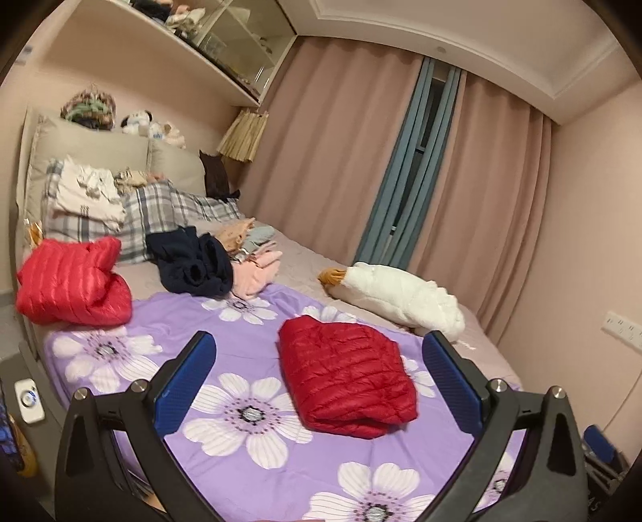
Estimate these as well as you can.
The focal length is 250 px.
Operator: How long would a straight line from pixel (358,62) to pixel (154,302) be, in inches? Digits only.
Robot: 77.7
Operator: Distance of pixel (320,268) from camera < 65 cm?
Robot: no
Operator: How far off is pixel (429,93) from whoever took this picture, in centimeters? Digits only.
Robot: 134.2
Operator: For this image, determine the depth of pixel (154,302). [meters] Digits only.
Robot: 0.558
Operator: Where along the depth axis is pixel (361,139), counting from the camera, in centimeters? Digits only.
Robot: 148.8
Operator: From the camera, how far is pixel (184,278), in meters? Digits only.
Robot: 0.680
